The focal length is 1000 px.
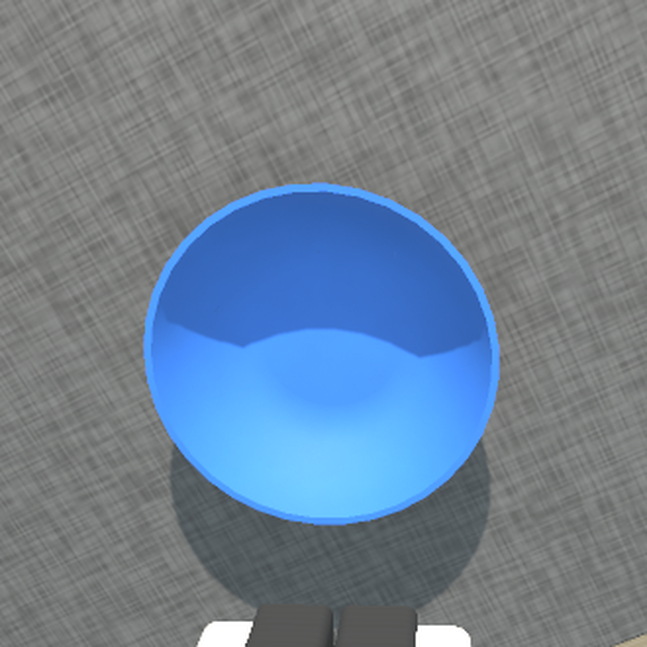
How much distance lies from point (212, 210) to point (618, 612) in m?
0.267

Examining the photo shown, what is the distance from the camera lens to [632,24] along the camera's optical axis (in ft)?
1.290

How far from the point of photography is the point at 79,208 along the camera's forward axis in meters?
0.443

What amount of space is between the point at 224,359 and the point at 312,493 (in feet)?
0.230

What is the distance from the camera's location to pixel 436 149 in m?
0.416

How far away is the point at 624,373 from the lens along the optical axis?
431 mm

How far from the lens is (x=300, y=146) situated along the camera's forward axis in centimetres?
42.3

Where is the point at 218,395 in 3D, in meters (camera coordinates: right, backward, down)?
(-0.046, -0.442, 0.032)

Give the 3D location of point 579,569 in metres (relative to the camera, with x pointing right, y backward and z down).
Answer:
(0.121, -0.459, 0.117)

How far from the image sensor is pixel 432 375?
43.3 cm

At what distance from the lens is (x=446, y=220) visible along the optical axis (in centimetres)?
42.3

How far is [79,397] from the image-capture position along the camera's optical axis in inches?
18.42
